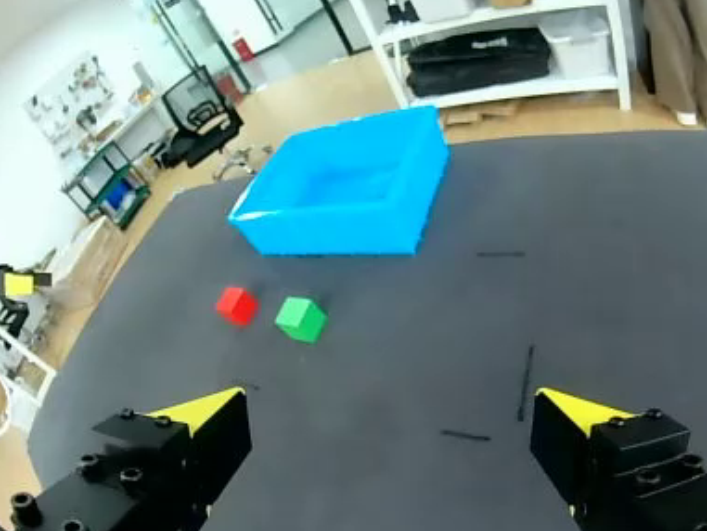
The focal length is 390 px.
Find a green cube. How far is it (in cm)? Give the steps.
Pixel: (303, 320)
Edges: (281, 308), (322, 329)
Size in the image = sqrt((322 - 281)^2 + (329 - 308)^2) = 46 px
Real size: about 4.4 cm
Distance = focal length * real size / size in the image = 390 * 4.4 / 46 = 37.3 cm
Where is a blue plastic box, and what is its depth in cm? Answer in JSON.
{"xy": [347, 188], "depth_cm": 50.7}
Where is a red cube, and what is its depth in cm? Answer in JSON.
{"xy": [236, 305], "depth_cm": 40.4}
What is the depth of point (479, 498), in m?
0.219
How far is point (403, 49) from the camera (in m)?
1.910
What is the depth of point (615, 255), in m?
0.296
